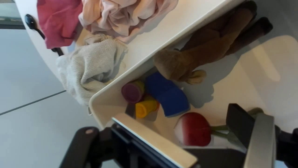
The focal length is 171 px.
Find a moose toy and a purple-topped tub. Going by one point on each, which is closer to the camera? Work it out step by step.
Moose toy: pixel (207, 46), depth: about 25.7 cm
Purple-topped tub: pixel (132, 92), depth: about 40.3 cm
Depths: 25.7 < 40.3
Closer to the camera: moose toy
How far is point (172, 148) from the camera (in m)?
0.08
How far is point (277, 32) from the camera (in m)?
0.32
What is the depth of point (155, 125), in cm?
46.0
